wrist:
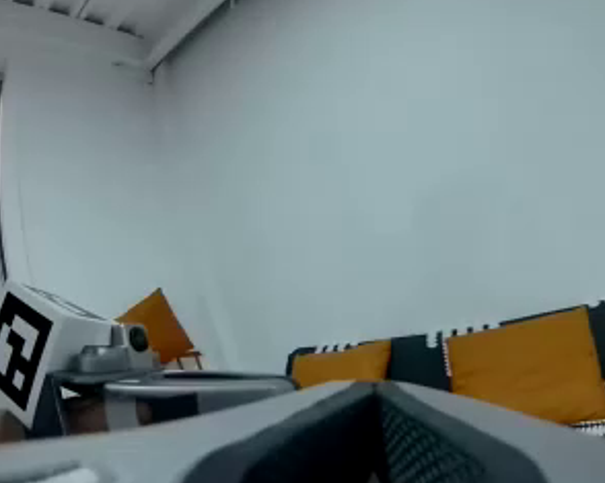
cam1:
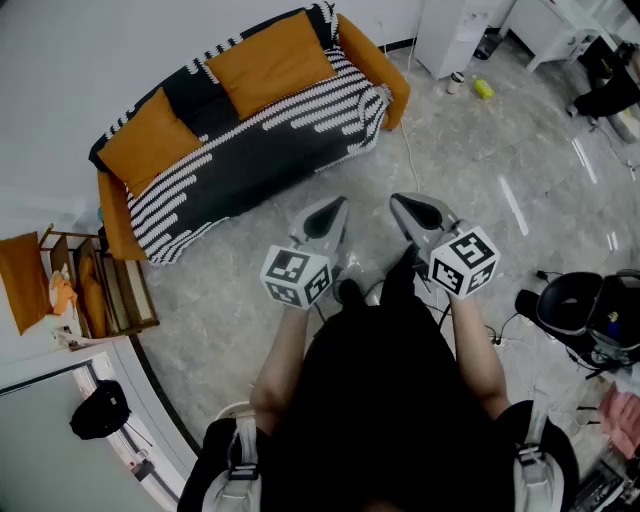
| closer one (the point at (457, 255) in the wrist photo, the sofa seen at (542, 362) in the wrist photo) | sofa seen at (542, 362) in the wrist photo |
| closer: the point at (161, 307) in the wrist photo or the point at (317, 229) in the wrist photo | point at (317, 229) in the wrist photo |
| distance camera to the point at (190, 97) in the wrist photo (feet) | 5.8 |
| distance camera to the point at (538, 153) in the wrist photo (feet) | 2.8 |
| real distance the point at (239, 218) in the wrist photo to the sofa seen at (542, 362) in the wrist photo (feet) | 4.9 |
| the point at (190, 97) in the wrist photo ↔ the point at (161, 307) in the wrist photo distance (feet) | 4.0 |
